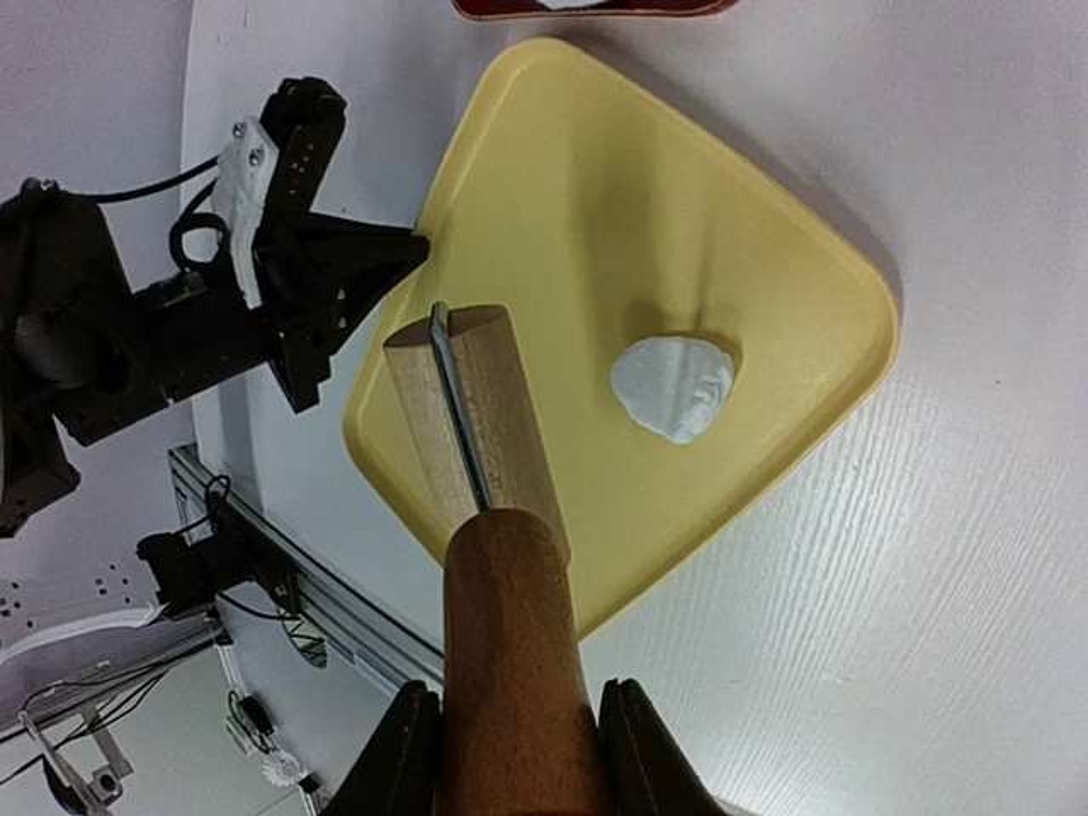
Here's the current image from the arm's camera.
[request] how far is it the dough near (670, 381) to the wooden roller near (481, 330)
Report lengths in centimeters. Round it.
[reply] About 13 cm
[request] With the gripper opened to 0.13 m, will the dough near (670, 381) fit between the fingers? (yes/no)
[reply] Yes
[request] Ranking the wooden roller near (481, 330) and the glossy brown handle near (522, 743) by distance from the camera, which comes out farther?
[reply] The wooden roller
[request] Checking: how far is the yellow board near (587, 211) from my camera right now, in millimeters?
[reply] About 272 mm
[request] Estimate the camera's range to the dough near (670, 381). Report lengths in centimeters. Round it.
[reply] About 26 cm
